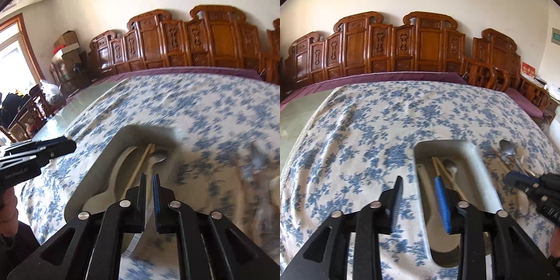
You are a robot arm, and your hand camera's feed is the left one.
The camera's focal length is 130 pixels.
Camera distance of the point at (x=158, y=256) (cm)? I'd estimate 12.3 centimeters.
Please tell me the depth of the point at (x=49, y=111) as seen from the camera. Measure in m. Its depth is about 1.269 meters.
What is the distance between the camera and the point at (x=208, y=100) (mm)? 342 millimeters or so.
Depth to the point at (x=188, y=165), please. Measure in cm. Close to 21.6 centimeters.
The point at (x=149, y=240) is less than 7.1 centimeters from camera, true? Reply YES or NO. NO
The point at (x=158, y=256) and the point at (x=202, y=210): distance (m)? roughly 0.090 meters
